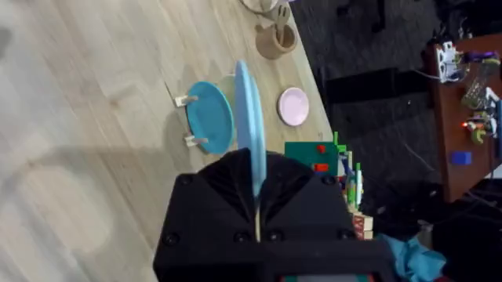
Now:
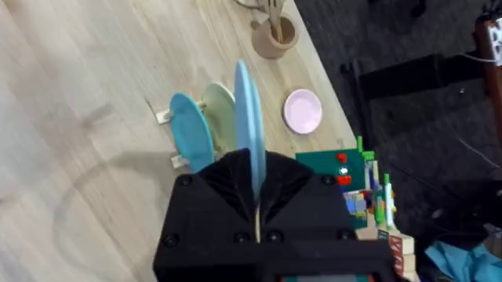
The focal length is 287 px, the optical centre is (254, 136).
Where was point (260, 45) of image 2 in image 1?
[263, 47]
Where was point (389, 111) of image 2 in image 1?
[348, 115]
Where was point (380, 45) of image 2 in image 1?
[344, 55]
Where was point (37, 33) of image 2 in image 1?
[74, 14]
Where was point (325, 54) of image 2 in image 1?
hidden
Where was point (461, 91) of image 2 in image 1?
[408, 102]
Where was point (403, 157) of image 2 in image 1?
[357, 157]
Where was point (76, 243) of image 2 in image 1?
[98, 208]
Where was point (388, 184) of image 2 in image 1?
[359, 171]
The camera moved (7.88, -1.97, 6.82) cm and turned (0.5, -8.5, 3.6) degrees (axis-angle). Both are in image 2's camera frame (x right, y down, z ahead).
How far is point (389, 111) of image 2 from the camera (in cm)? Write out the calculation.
Match in image 1: (348, 115)
Lens distortion: small
Without the rotation = (348, 115) rotated by (-0.5, 8.5, -3.6) degrees = (396, 109)
Parallax in x = 396 - 389 = 7 px, too small to triangulate
Depth by eye ≈ 180.4 cm
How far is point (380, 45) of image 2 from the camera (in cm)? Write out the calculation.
Match in image 1: (344, 55)
Lens distortion: small
Without the rotation = (344, 55) rotated by (-0.5, 8.5, -3.6) degrees = (387, 46)
Parallax in x = 387 - 380 = 7 px, too small to triangulate
Depth by eye ≈ 178.2 cm
